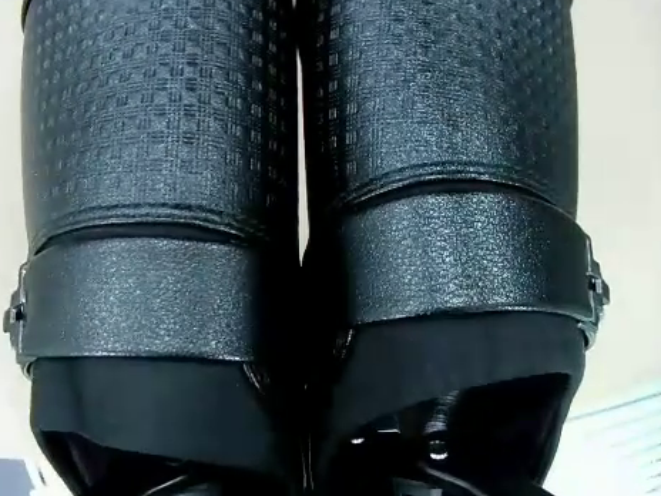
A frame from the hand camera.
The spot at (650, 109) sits 32.3 cm from the camera.
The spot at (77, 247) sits 9.0 cm from the camera.
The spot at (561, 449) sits 55.0 cm from the camera.
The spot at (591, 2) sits 29.9 cm from the camera.
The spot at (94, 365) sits 8.5 cm from the camera.
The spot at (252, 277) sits 9.7 cm from the camera.
